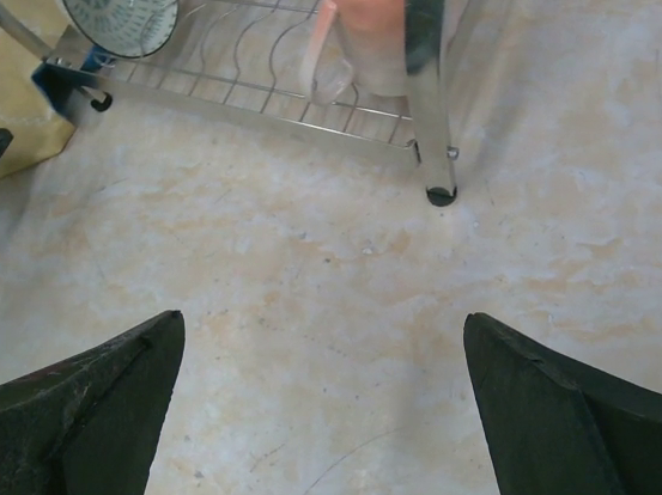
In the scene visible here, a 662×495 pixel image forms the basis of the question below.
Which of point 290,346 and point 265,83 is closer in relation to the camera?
point 290,346

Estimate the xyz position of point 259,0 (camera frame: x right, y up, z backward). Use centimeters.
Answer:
(-7.5, 25.8, -49.2)

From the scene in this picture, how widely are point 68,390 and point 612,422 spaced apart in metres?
0.093

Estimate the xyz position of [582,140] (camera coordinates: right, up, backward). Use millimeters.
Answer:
(187, 80, -346)

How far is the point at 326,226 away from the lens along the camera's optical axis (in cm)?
38.2

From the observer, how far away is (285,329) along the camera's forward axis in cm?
36.3

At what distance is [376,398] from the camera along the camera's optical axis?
1.071 feet

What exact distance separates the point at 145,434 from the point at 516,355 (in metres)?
0.094

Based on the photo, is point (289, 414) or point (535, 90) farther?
point (535, 90)

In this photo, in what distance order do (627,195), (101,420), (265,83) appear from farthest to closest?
(265,83)
(627,195)
(101,420)

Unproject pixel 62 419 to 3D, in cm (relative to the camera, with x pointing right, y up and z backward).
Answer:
(-4.7, -3.0, -8.2)

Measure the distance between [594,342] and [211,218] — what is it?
0.314 m

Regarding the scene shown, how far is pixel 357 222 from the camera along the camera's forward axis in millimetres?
375

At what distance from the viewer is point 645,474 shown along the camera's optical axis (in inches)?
2.55

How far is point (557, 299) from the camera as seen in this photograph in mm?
315

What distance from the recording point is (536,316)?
0.315 metres

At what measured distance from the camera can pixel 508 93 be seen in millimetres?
375

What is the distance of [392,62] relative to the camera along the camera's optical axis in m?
0.311

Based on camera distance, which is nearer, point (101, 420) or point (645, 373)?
point (101, 420)

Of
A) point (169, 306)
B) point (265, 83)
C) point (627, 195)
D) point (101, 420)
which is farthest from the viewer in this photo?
point (265, 83)

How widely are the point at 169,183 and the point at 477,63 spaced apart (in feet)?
0.967

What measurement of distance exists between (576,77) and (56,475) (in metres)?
0.409

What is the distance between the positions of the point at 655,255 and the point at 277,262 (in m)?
0.271
